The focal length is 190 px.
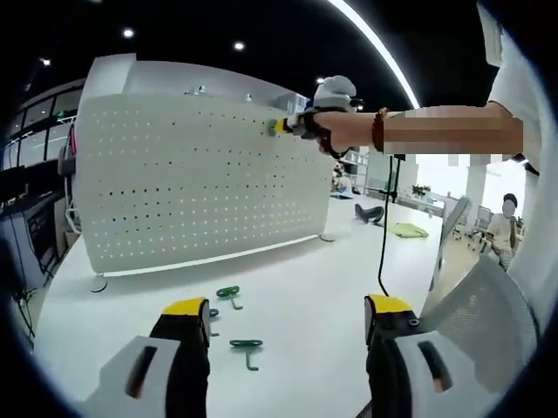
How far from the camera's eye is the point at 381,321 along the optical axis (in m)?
0.07

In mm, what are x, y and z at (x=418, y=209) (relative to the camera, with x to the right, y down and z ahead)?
(2378, -70, 2617)

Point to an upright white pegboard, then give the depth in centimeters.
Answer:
(192, 183), 34.0 centimeters

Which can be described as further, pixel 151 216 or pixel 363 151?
pixel 363 151

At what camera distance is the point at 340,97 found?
0.27 meters

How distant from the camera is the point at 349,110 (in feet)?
0.91

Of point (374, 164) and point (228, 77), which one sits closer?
point (228, 77)

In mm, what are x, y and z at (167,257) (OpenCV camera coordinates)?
(-255, 97, 340)

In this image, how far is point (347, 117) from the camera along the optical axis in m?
0.24

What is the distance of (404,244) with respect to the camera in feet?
2.09

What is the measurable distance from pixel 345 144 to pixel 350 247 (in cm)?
40.0

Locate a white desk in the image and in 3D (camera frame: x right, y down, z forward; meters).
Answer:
(288, 287), at (0.009, 0.151, 0.354)

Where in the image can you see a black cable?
(384,222)

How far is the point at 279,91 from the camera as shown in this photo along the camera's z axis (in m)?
2.96

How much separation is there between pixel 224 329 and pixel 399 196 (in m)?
3.38

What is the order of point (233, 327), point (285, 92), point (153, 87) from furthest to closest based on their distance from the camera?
point (285, 92), point (153, 87), point (233, 327)

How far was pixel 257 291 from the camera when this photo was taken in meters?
0.33

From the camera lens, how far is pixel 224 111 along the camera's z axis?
334 millimetres

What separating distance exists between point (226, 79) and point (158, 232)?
3020mm

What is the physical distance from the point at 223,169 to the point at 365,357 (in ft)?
1.43
